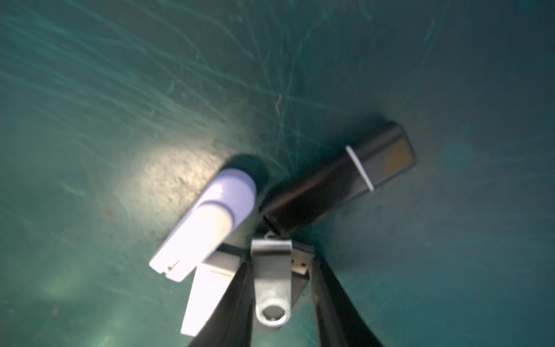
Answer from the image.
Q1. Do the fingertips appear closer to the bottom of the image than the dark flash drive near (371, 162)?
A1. Yes.

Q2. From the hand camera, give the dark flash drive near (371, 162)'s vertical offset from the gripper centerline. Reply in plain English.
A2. Around 59 millimetres up, I think.

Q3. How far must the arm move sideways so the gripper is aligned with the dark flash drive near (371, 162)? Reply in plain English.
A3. Something like 32 millimetres to the right.

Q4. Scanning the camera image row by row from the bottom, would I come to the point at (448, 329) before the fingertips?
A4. Yes.

